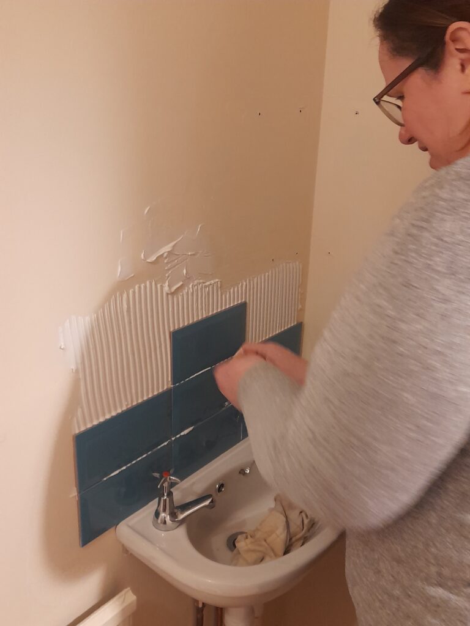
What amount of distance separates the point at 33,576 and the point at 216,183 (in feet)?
2.48

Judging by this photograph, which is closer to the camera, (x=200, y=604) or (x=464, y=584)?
(x=464, y=584)

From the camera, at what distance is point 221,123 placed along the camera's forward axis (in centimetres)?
98

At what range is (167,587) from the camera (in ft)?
3.82

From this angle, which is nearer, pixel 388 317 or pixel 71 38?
pixel 388 317

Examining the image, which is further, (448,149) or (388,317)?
(448,149)

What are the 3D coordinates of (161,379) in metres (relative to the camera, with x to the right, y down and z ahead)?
(-0.14, 0.13, 1.01)

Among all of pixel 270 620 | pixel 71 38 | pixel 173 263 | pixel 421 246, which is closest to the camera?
pixel 421 246

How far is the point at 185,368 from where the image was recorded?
3.46 feet

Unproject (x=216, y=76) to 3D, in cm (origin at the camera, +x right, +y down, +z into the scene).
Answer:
(-3, -42, 94)

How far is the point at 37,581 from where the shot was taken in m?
0.89

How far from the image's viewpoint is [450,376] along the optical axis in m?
0.44

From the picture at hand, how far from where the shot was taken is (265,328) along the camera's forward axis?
4.10ft

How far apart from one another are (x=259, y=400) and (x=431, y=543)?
241mm

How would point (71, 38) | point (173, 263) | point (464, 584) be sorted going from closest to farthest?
point (464, 584) < point (71, 38) < point (173, 263)

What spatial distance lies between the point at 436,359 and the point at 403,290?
64mm

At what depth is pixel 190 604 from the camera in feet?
4.07

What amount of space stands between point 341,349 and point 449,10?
0.38 metres

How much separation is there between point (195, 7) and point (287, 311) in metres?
0.69

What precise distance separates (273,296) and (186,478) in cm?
45

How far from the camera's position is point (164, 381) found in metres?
1.02

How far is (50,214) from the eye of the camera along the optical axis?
2.48 ft

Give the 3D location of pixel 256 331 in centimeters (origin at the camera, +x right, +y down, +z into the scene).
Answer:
(5, 4, 122)
